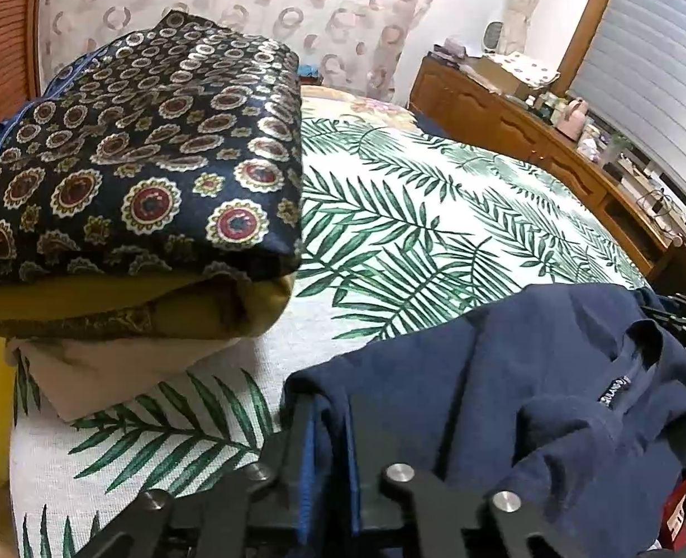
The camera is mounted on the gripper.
**Straight-line distance, the dark navy cotton T-shirt at pixel (506, 383) to the spot at (68, 114)?**
~265 mm

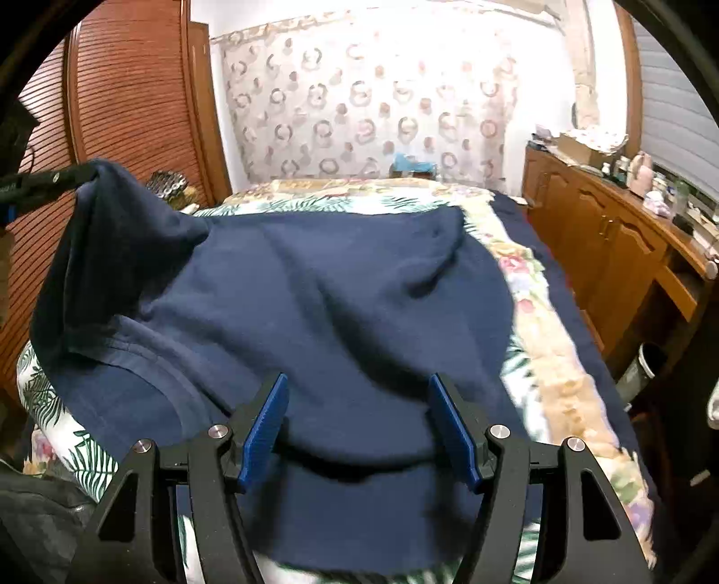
**Straight-line distance, the floral bedspread at pixel (561, 359) to the spot at (244, 130)?**
~2558 mm

